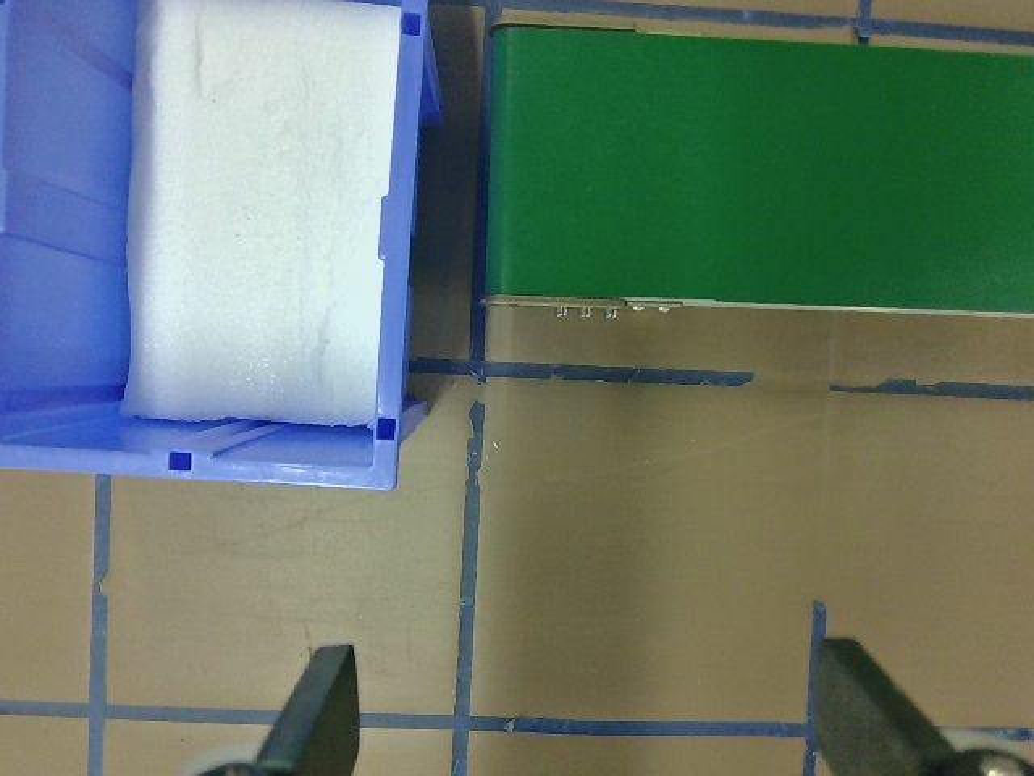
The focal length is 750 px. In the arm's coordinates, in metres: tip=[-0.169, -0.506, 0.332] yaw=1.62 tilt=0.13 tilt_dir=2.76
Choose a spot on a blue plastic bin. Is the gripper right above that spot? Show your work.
Blue plastic bin: at (67, 57)
Spot straight below the gripper: (518, 479)
Gap right in the picture ≈ -0.232 m
Gap up in the picture ≈ 0.237 m
Picture right, in the arm's axes = (cos(yaw), sin(yaw)) = (cos(1.62), sin(1.62)) = (-0.049, 0.999)
Picture up, in the arm's axes = (-sin(yaw), cos(yaw)) = (-0.999, -0.049)
Move = gap right · picture right + gap up · picture up = -0.232 · (-0.049, 0.999) + 0.237 · (-0.999, -0.049) = (-0.225, -0.243) m
Goal = tip + move = (-0.169, -0.506) + (-0.225, -0.243) = (-0.394, -0.749) m
Length of the move = √((-0.225)² + (-0.243)²) = 0.331 m
Lined up (within 0.02 m)? 0.331 ≥ 0.02, so no
